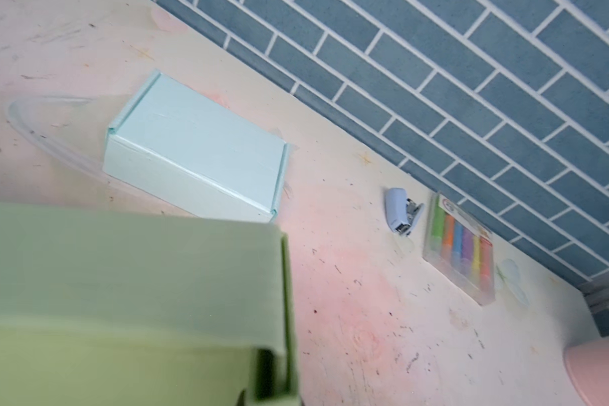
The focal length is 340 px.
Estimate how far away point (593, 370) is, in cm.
42.2
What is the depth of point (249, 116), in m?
0.441
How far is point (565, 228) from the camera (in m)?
0.575
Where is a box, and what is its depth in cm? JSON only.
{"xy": [192, 153], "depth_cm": 29.6}
